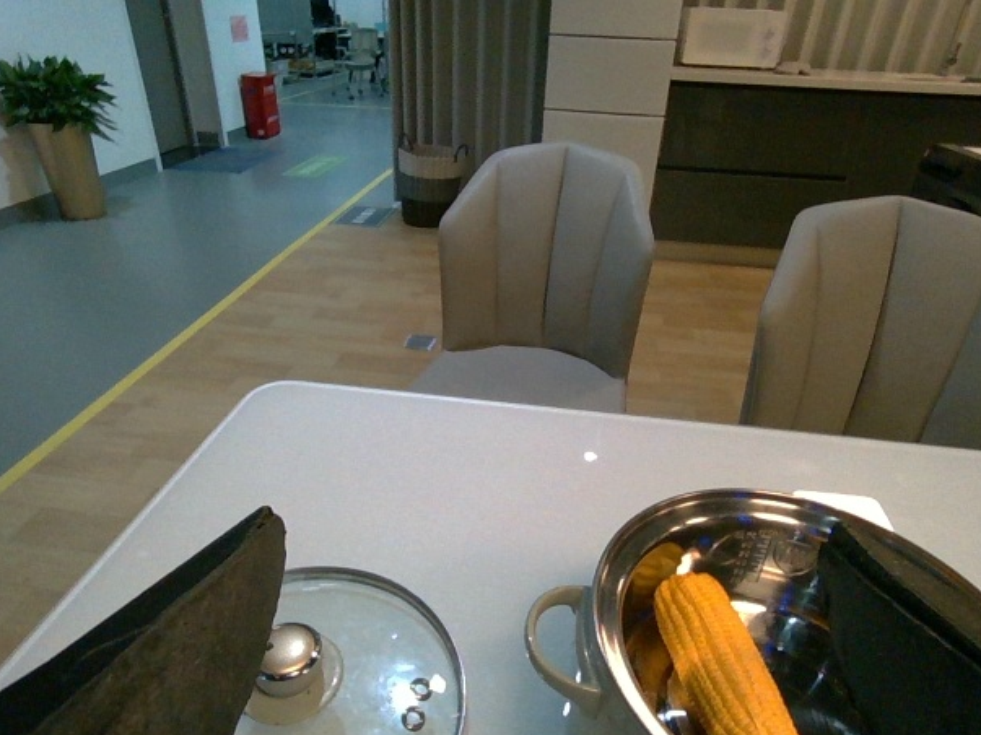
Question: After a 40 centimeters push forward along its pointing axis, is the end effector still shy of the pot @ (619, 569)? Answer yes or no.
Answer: No

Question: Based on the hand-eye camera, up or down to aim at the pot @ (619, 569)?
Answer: The gripper, to aim squarely at the pot @ (619, 569), must move in the image down.

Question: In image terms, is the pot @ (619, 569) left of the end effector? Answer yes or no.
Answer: No

